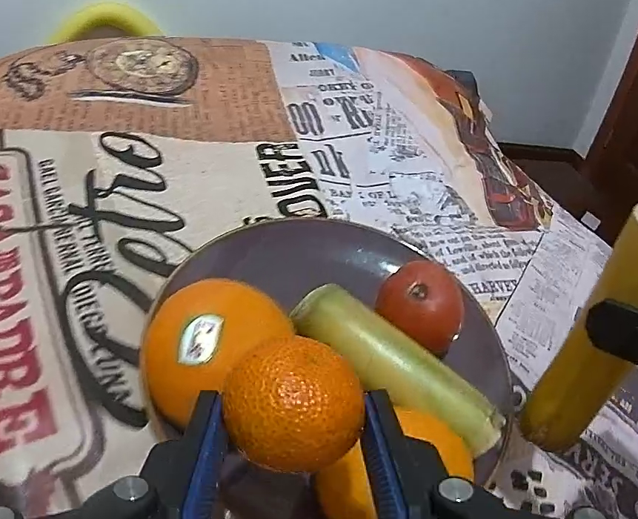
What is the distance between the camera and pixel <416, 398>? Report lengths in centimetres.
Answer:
That's 19.1 centimetres.
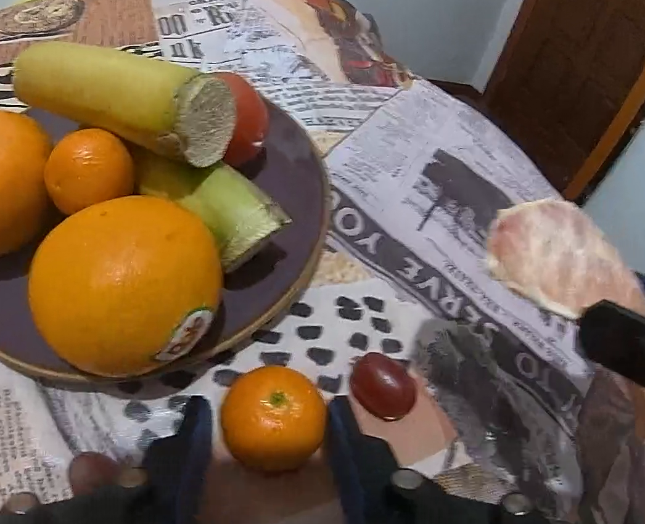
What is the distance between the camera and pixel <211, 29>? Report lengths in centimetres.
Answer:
That's 33.8 centimetres.
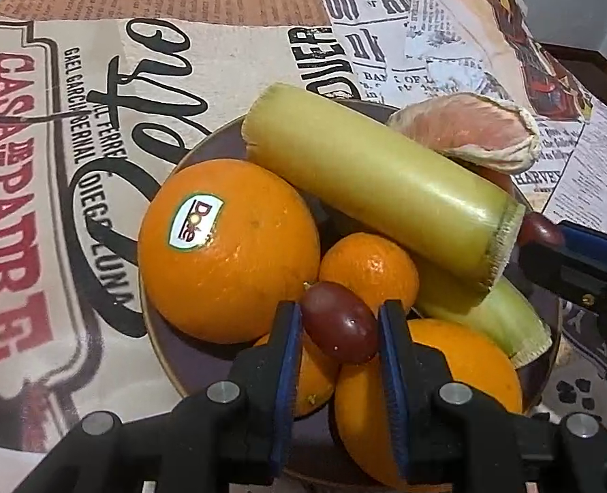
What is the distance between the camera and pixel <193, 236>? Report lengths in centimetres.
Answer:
That's 12.2 centimetres.
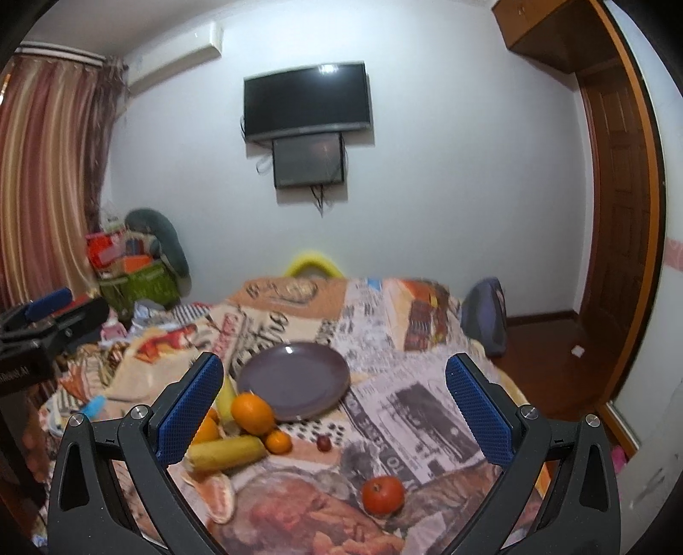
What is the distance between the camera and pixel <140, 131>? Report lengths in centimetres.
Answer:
That's 134.6 centimetres.
